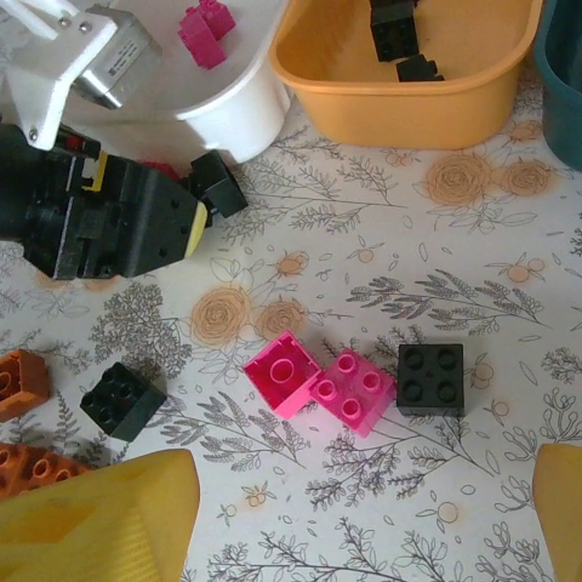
### Select the object farther from the gripper's fingertips: the orange-yellow tray at 332,91 or the orange-brown lego at 11,382.
A: the orange-yellow tray
B: the orange-brown lego
B

### Relative to the photo, should the black square lego at 431,378 be pushed down or up so it arrives at the orange-yellow tray at 332,91?
A: up
B: down
A

### camera fixed. does the black square lego at 431,378 move left or right to get centred horizontally?
A: left
B: right
A

### If we drive the gripper forward 80 mm, do the fingertips stop short of the point where they'd be even with the black square lego at 431,378?
A: No
B: Yes
B

